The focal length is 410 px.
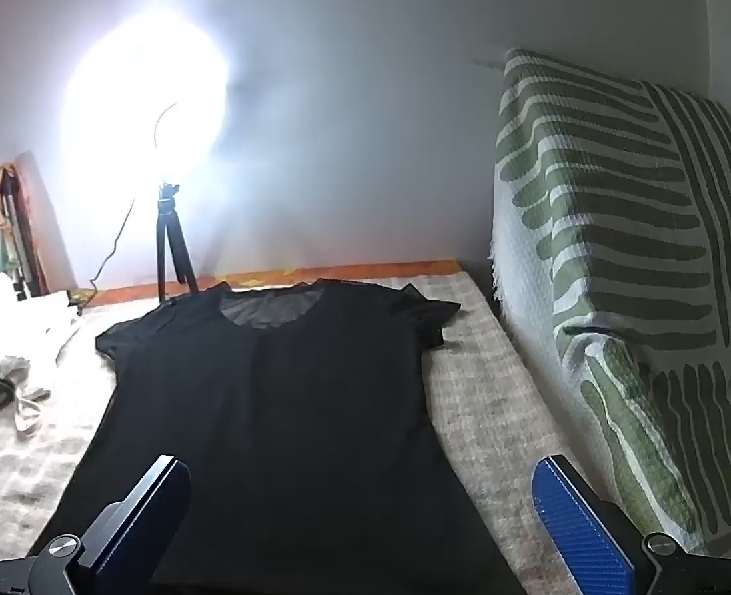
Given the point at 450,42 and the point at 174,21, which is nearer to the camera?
the point at 174,21

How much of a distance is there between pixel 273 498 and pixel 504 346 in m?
0.335

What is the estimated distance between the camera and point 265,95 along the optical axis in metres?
0.608

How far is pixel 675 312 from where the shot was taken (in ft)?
1.529

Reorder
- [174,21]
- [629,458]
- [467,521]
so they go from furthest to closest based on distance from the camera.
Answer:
[174,21] > [629,458] > [467,521]

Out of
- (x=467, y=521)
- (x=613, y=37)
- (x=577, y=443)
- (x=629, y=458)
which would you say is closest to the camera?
(x=467, y=521)

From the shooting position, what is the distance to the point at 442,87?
618 millimetres

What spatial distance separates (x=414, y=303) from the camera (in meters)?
0.587

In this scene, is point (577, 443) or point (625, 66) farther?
point (625, 66)

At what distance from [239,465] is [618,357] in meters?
0.410

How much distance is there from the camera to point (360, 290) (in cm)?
63.5

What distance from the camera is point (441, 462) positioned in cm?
33.3

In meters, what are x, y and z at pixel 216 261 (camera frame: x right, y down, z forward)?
(-0.282, -0.071, 0.740)

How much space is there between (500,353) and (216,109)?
1.736 feet

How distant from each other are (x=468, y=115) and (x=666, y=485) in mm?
617

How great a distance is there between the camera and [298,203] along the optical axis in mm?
703

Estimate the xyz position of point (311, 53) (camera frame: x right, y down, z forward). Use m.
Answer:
(-0.086, -0.401, 0.580)

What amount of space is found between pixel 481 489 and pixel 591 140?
50.6 centimetres

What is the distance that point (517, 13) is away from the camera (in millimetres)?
550

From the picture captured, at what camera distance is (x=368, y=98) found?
62.3 centimetres

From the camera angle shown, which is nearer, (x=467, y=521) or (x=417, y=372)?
(x=467, y=521)

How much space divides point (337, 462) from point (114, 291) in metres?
0.632

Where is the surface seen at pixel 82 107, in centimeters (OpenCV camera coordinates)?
(-51.0, -36.5, 55.9)
